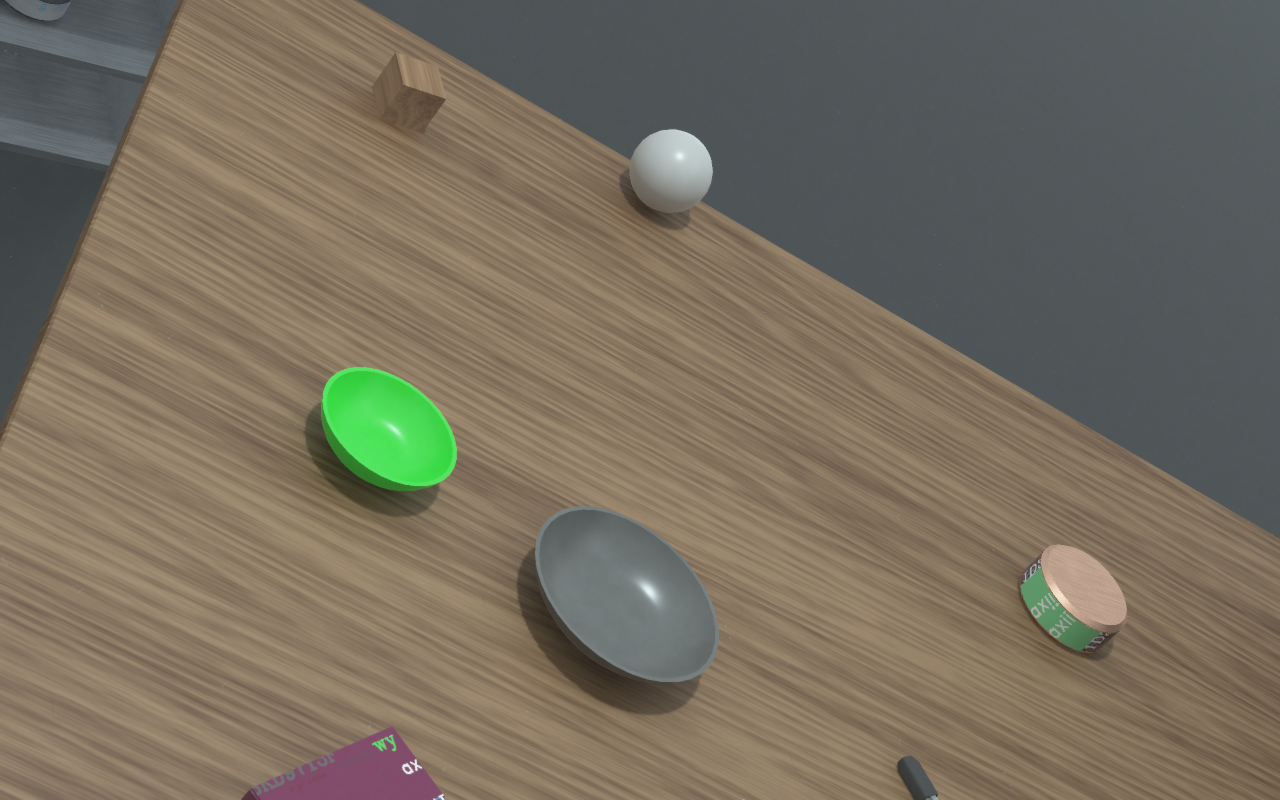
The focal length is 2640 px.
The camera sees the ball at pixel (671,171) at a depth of 208 cm.
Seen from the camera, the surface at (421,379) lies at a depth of 181 cm.
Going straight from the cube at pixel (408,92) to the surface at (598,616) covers 46 cm.
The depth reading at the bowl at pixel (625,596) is 177 cm.
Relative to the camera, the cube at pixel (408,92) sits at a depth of 198 cm.
